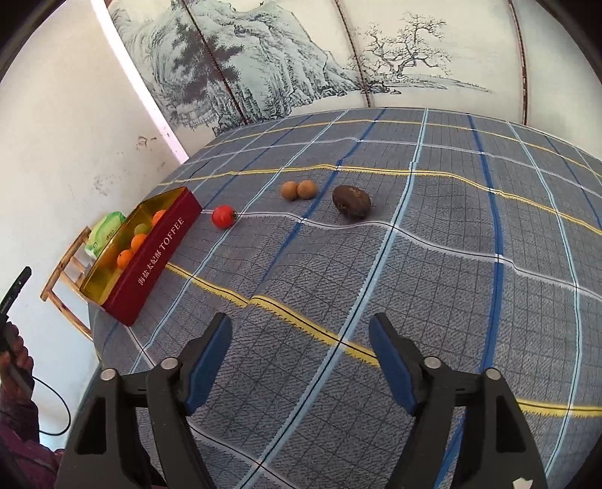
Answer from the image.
> Using depth, how far is the red tomato at (223, 216) from the dark brown fruit at (351, 201)? A rough figure will do.
165mm.
> Give an estimate of the distance between the red toffee tin at (151, 260) and point (472, 172). A rough figure will do.
449mm.
> What's the range from the camera to point (472, 172)? A rough figure will do.
225mm.
> How far is it from point (405, 257) over to point (338, 408)? A rough figure will do.
130mm.
> How far does the red tomato at (223, 216) lie from the point of view of this shot? A rough figure will do.
287mm.
> The red toffee tin at (151, 260): less than 200mm from camera? Return a boolean.
False
> what is distance of the dark brown fruit at (351, 201) to the camera
A rough figure will do.
219mm.
> From where this photo was taken, how far away is point (418, 185)? A rough figure will do.
239mm.
